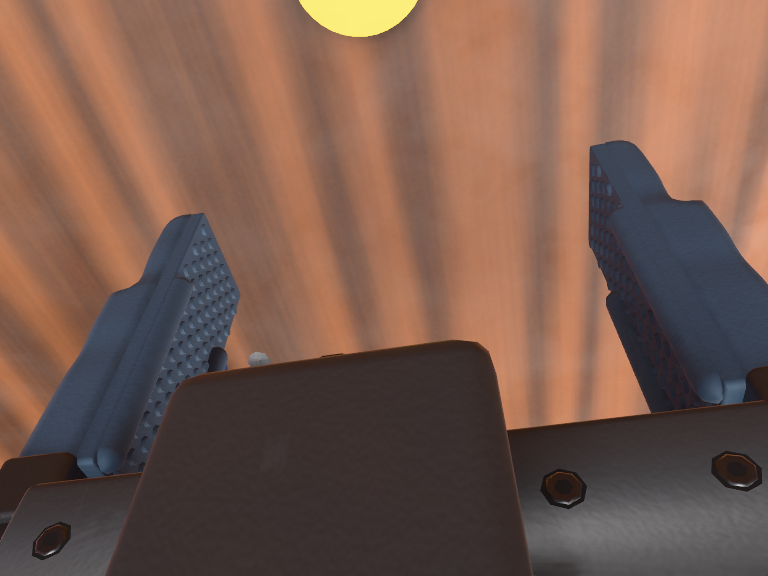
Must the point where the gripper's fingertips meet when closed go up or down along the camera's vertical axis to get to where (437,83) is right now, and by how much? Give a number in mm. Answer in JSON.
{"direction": "up", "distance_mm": 66}

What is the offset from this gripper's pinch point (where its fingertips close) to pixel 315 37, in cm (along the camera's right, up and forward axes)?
(-3.0, 8.0, 7.6)

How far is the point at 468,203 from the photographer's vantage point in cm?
28.0

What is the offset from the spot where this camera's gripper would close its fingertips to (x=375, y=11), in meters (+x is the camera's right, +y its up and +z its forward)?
(-0.007, 0.083, 0.061)

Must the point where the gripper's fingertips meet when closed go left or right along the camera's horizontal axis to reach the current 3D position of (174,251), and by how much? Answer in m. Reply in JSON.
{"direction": "left", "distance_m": 0.053}

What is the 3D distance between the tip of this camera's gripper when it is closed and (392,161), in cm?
11.6

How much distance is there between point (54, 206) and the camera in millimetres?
278

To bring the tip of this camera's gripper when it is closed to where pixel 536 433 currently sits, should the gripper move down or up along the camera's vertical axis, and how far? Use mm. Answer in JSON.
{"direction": "down", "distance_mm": 33}

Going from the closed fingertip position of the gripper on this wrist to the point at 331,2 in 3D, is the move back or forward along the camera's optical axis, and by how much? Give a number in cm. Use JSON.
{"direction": "forward", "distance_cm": 5.9}

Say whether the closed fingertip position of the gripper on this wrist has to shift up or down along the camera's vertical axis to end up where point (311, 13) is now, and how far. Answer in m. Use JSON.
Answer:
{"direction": "up", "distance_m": 0.082}

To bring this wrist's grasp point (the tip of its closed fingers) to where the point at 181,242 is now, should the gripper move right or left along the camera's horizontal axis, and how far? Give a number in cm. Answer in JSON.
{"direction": "left", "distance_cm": 5.2}

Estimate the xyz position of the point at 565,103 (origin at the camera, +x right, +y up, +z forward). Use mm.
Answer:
(75, 76, 251)

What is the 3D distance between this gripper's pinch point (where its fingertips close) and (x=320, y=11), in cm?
10.6

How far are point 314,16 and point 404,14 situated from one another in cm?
3.2

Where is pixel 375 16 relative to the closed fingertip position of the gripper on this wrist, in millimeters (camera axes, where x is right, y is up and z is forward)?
(-7, 82, 62)

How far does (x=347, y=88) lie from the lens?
24.6 cm

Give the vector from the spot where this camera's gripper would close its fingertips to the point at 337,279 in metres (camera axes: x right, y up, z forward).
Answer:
(-0.027, -0.012, 0.149)

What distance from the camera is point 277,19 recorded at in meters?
0.229

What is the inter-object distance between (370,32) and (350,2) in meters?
0.012
